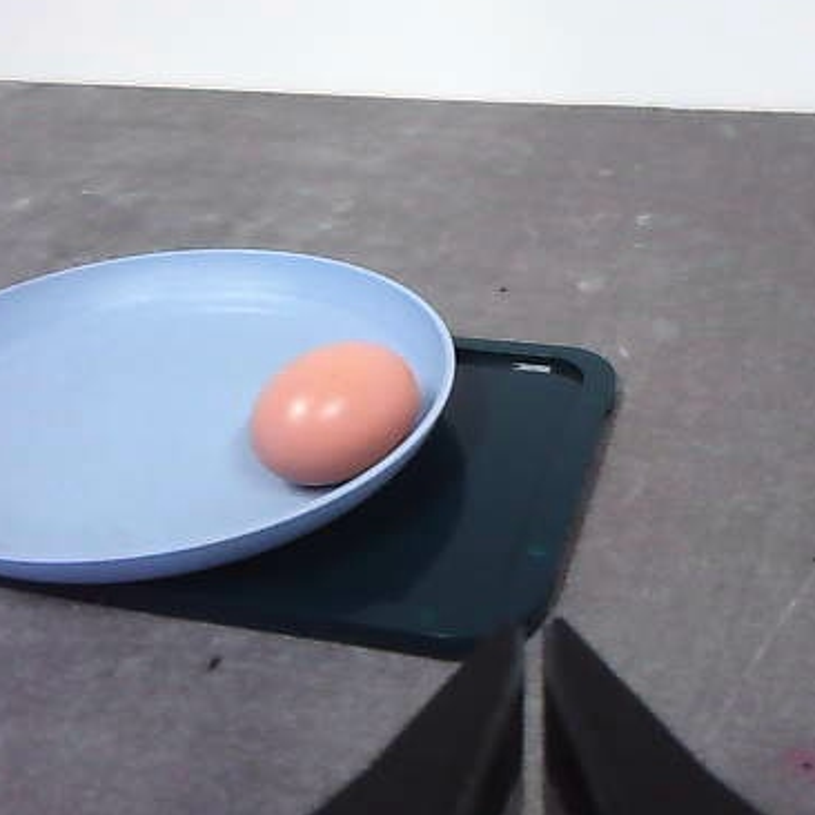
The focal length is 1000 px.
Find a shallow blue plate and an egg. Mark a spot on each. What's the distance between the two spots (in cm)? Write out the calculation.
Shallow blue plate: pixel (52, 433), depth ≈ 35.5 cm
Egg: pixel (344, 399), depth ≈ 31.0 cm
Difference in the image plane ≈ 11.1 cm
Depth difference = 35.5 - 31.0 = 4.5 cm
Straight-line distance = √(difference in the image plane² + depth difference²) = √(11.1² + 4.5²) = 12.0 cm
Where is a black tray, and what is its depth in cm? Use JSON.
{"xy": [448, 560], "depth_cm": 30.5}
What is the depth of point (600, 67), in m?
0.684
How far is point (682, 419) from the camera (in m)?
0.374
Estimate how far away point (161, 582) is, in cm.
29.4
